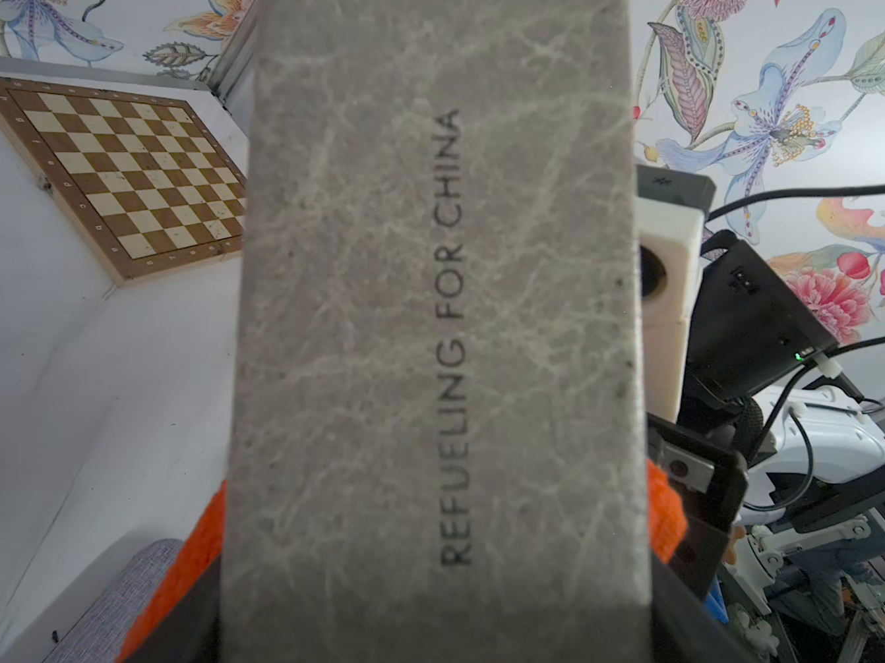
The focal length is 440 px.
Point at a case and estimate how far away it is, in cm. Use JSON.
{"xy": [427, 242], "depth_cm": 6.8}
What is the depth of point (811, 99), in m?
0.561
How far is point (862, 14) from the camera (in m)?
0.525
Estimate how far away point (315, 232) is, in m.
0.068
